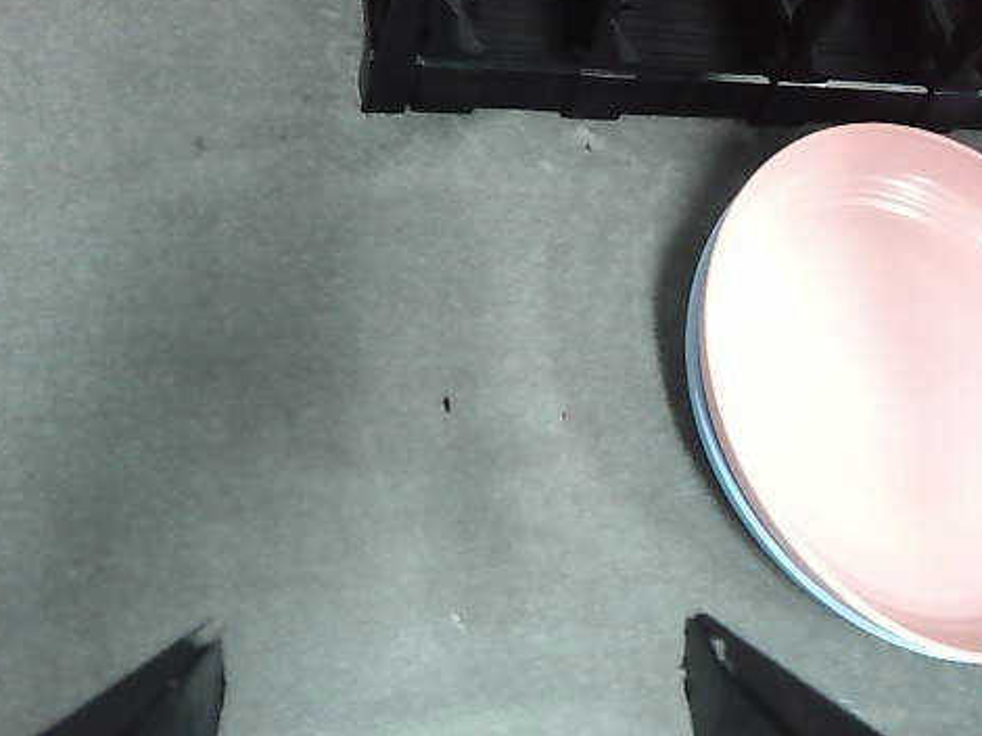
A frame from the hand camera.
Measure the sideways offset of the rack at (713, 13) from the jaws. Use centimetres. It's 10.4 cm to the right.
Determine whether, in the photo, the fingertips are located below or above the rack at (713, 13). In the photo, the fingertips are below the rack at (713, 13).
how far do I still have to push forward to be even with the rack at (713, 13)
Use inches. That'd be 12.5 in.
